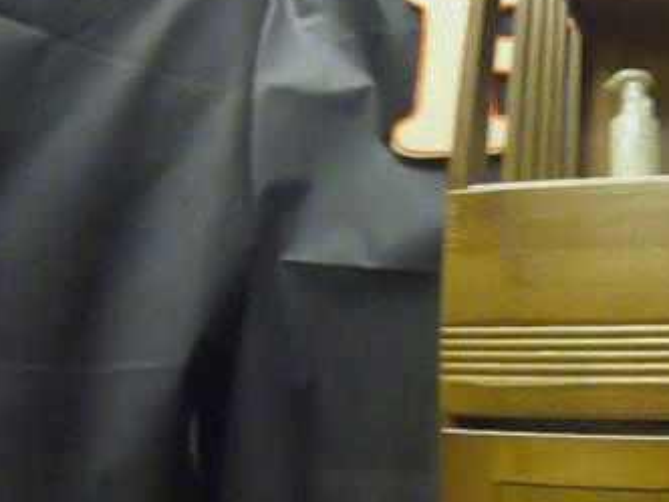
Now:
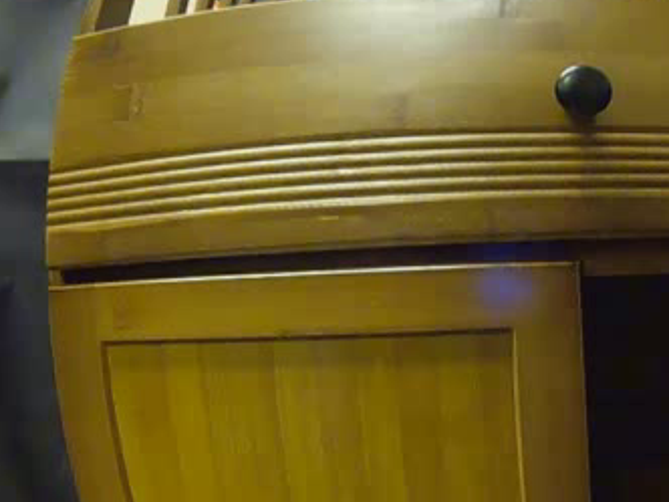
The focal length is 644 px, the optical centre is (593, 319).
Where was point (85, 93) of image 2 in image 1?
[474, 253]
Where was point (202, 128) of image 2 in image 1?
[599, 301]
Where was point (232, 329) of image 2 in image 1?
[629, 481]
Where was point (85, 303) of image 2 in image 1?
[483, 448]
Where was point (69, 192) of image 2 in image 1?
[466, 347]
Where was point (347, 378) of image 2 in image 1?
out of view
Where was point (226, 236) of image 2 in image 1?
[628, 402]
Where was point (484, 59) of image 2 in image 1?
out of view
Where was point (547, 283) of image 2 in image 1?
out of view
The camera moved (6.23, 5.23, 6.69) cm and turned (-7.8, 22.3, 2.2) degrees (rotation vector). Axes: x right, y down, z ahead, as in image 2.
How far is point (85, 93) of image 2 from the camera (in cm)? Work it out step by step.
In image 1: (474, 253)
Lens distortion: too large to triangulate
Depth by eye ≈ 25.0 cm
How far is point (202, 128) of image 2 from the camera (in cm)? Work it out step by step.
In image 1: (599, 301)
Lens distortion: too large to triangulate
Depth by eye ≈ 27.2 cm
